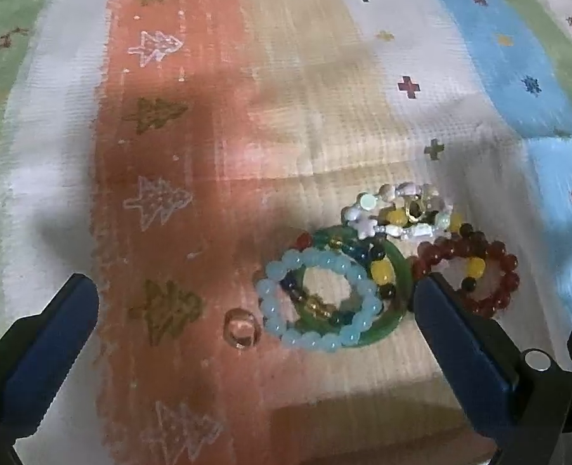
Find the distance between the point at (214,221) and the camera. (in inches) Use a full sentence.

The z-distance from the camera to the point at (214,221) is 9.0in.

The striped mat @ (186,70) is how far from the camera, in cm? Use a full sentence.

Measured from the camera, the striped mat @ (186,70) is 25.8cm away.

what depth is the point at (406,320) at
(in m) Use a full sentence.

In camera coordinates, the point at (406,320) has a depth of 0.226m.

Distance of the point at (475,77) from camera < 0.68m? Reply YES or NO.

YES

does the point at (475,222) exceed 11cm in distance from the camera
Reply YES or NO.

YES

